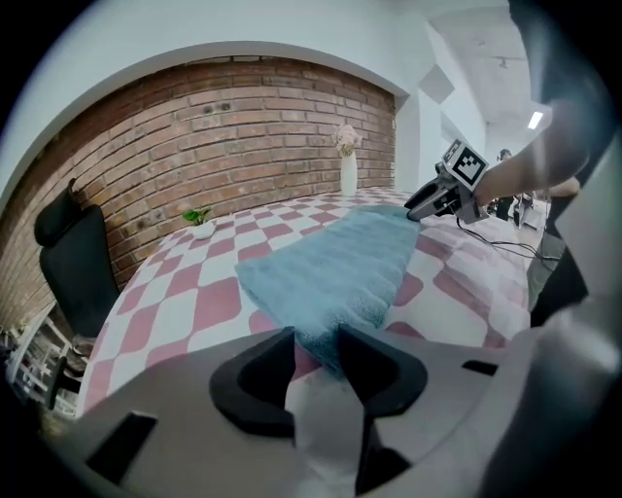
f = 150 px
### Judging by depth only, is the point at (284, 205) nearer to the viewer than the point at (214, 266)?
No

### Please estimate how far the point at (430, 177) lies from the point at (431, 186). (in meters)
Best guess: 0.986 meters.

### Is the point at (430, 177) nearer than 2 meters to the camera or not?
Yes

